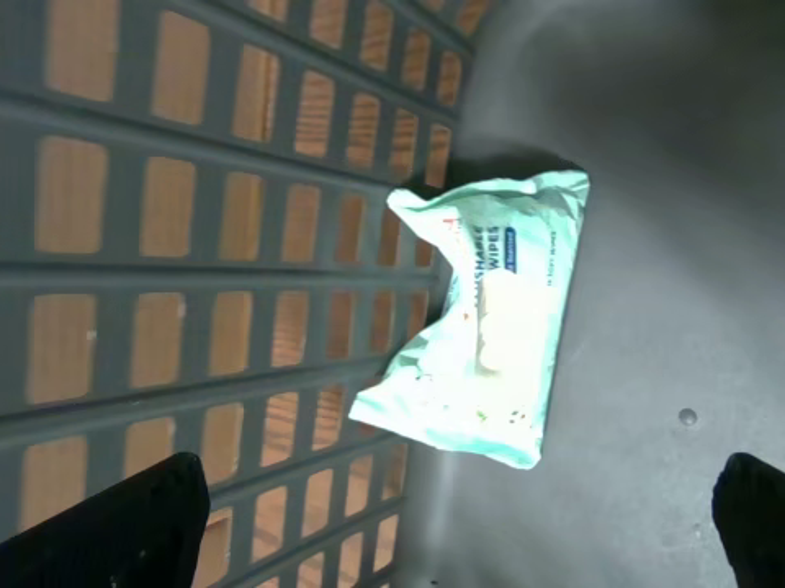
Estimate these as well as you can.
(1) Forward distance along the gripper's pointing direction, fingertips to the pale green packet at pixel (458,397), in inches?
Solution: 4.0
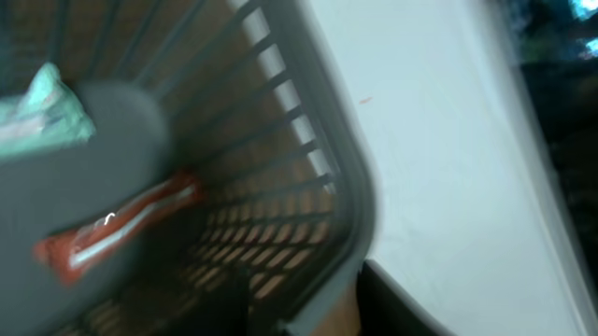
(2) Forward distance along the gripper's pointing direction, fingertips to the pale green packet, in inches?
Solution: 8.3
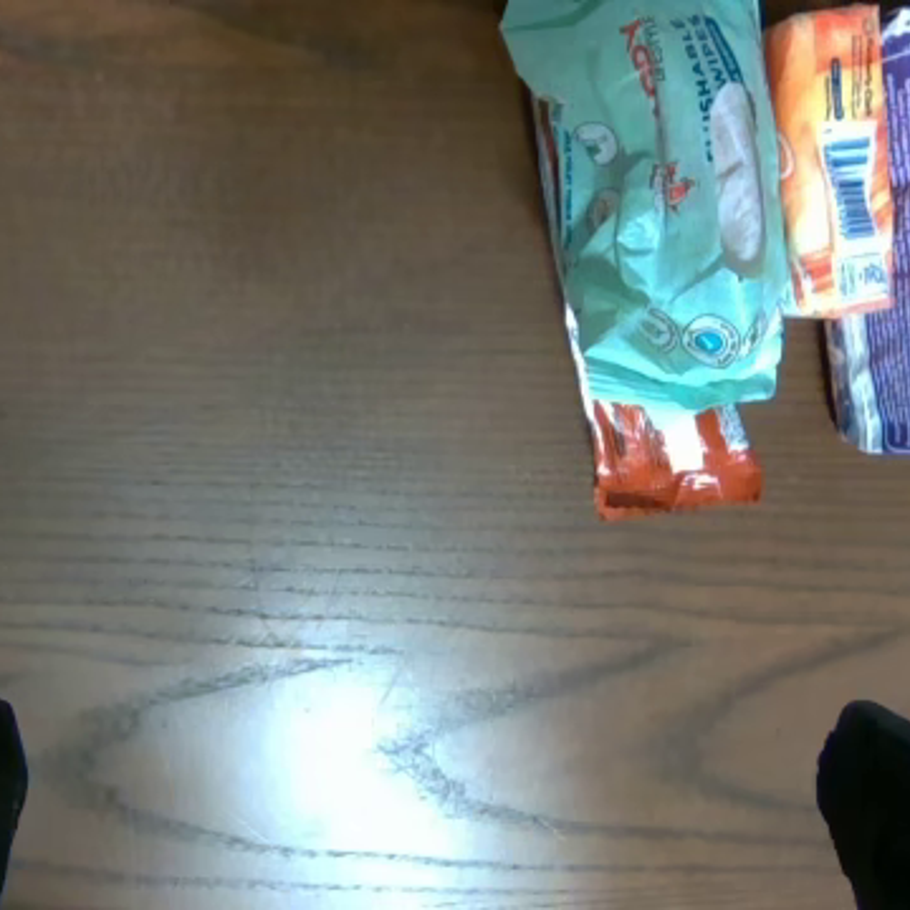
(3) Forward distance along the gripper's pointing direction, fingertips to the small orange packet at pixel (825,49), in inches?
Solution: 5.7
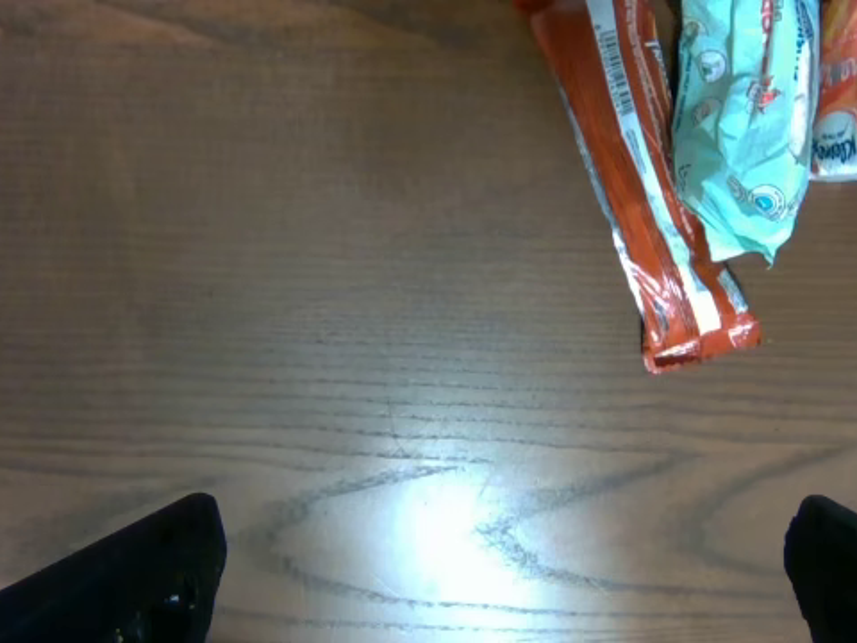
(4) Forward distance along the gripper's pointing direction, fingertips to the orange wrapper at pixel (595,34), in inches?
Solution: 6.6
